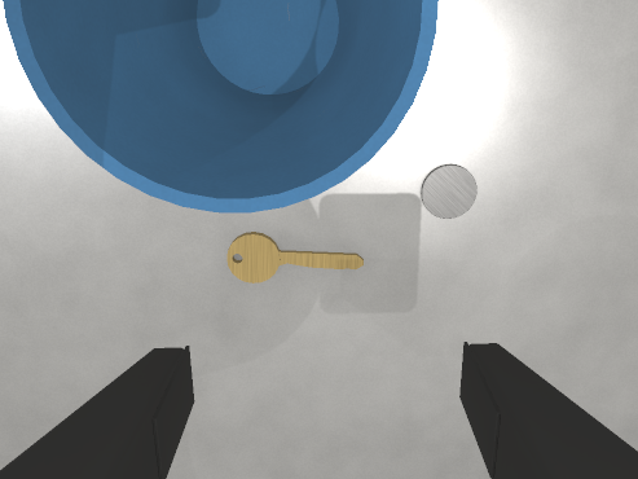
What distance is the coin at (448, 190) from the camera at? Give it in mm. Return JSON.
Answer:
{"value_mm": 214}
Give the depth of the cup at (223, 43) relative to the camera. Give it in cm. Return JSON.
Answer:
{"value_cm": 19.3}
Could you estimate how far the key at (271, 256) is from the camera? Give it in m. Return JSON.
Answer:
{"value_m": 0.221}
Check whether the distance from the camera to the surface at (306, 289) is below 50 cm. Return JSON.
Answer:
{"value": true}
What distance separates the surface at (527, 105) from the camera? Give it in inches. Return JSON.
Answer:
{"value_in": 8.0}
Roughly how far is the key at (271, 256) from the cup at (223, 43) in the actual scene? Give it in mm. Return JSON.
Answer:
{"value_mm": 82}
